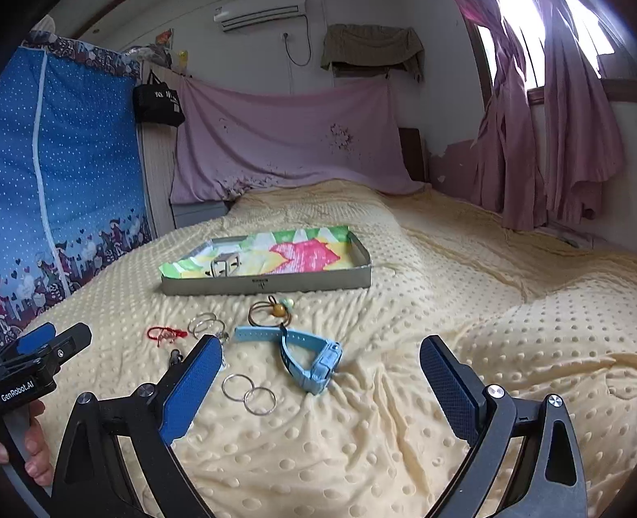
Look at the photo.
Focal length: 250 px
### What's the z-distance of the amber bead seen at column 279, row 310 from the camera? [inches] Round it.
12 in

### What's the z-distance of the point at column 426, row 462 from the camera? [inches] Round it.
5 in

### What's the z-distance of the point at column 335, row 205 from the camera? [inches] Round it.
44 in

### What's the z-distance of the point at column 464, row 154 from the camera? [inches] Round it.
48 in

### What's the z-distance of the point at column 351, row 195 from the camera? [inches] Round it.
51 in

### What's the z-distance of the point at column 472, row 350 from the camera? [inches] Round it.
9 in

